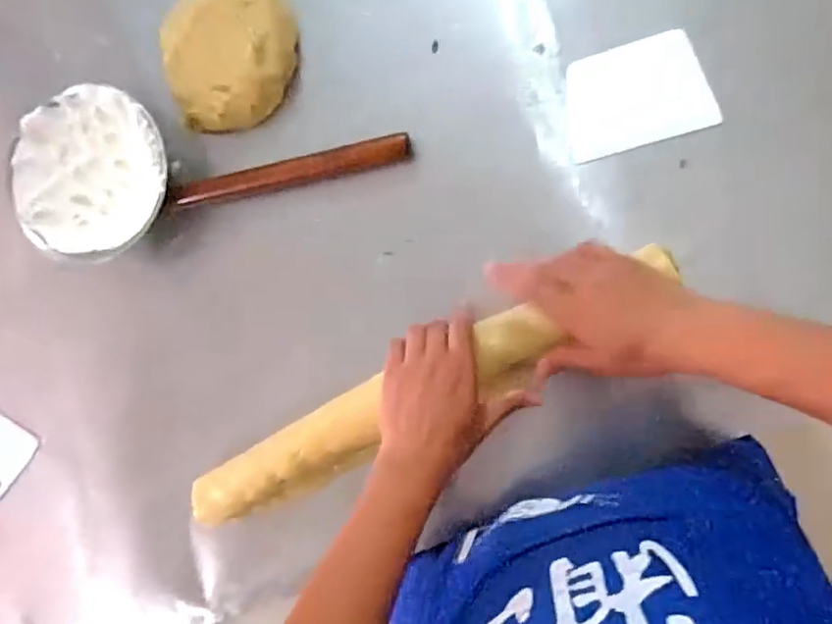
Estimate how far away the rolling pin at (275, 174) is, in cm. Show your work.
Edges: (168, 202), (410, 144)
Actual size ≈ 26.9 cm
Size in the image = √((410 − 168)² + (202 − 144)²) = 249 px
Focal length ≈ 600 px
Depth = focal length × actual size / size in the image = 600 × 26.9 / 249 = 64.8 cm
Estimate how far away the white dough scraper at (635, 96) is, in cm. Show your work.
Edges: (566, 114), (705, 74)
Actual size ≈ 13.8 cm
Size in the image = √((705 − 566)² + (114 − 74)²) = 145 px
Depth = focal length × actual size / size in the image = 600 × 13.8 / 145 = 57.1 cm
